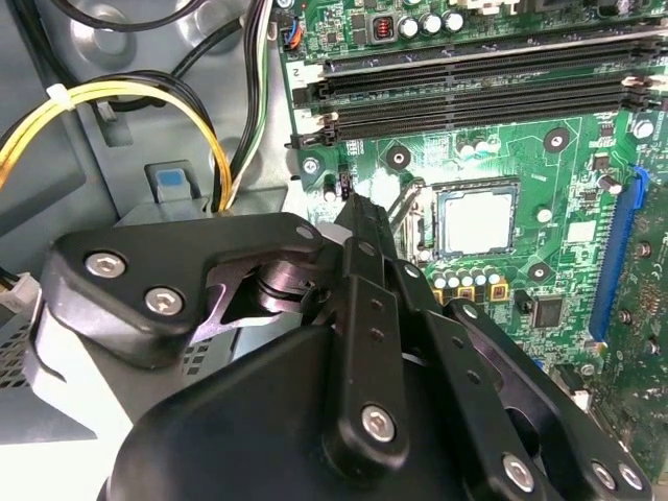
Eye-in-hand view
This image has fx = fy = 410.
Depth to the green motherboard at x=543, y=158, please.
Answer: 20.2 cm, roughly.
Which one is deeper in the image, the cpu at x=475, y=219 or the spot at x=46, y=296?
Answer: I'd go with the cpu at x=475, y=219.
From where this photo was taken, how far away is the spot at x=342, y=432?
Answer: About 6.0 cm.
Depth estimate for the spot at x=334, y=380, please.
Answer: About 7.2 cm.
